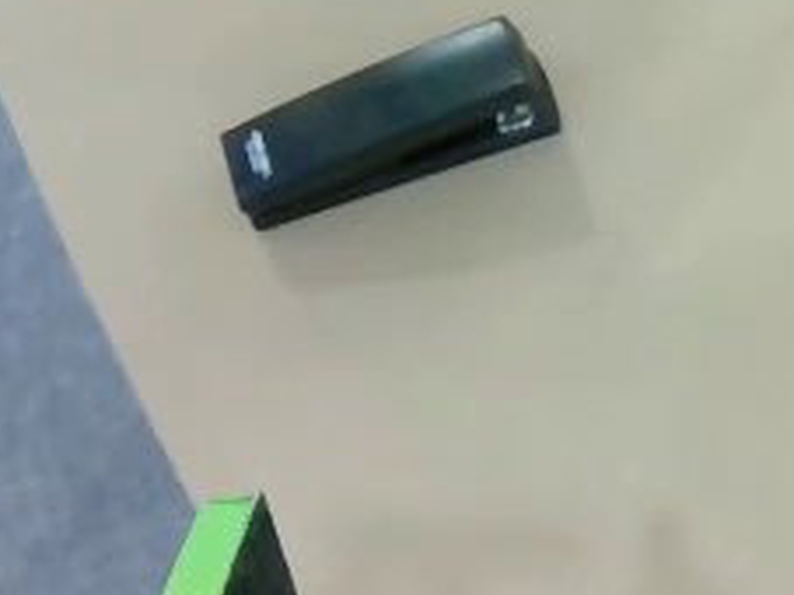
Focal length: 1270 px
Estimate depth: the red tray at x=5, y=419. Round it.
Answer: I can't find the red tray in this picture.
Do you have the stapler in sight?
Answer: Yes
